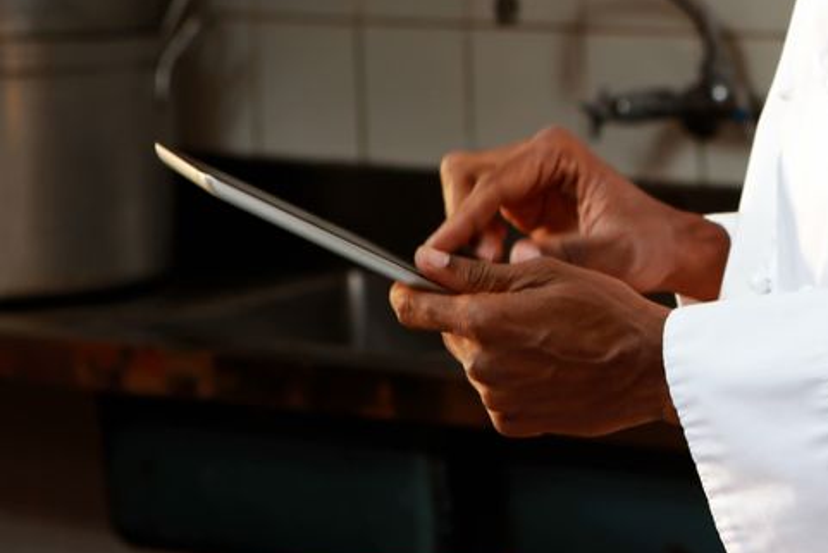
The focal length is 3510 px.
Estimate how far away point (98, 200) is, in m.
3.389
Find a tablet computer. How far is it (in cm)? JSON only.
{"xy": [296, 221], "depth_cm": 181.3}
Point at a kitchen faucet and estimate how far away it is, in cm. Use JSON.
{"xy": [654, 100], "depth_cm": 331.2}
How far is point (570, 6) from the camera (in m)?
3.448
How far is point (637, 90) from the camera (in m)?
3.384
